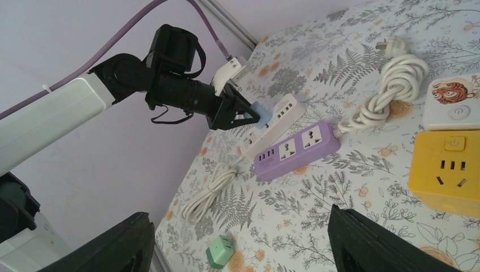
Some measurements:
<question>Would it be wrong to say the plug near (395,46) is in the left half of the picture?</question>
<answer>yes</answer>
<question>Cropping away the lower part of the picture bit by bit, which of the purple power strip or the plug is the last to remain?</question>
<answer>the plug</answer>
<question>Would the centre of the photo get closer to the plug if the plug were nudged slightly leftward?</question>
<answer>yes</answer>
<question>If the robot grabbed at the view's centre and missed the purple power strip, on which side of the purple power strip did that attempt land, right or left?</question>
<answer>left</answer>
